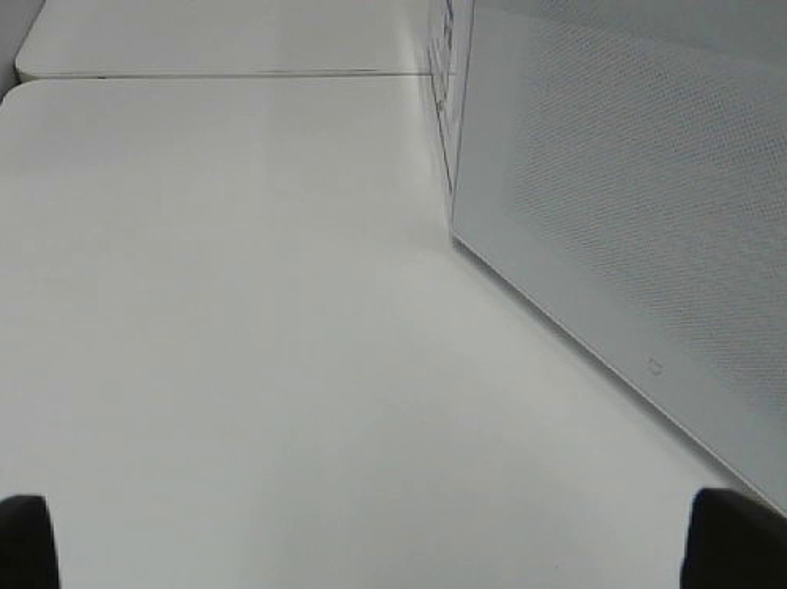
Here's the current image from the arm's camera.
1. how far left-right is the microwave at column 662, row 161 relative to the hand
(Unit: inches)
Right by 5.4 in.
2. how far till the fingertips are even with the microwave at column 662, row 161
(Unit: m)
0.263 m.
